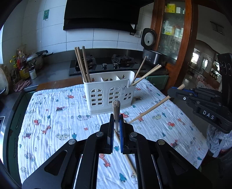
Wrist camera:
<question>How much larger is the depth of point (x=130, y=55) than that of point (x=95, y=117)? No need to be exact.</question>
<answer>Approx. 88cm</answer>
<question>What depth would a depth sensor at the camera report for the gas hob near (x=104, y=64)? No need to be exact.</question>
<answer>Approx. 77cm</answer>
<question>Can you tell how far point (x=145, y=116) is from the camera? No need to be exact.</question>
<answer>Approx. 35cm</answer>
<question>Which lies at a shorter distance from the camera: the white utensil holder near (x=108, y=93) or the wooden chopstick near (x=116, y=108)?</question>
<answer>The wooden chopstick</answer>
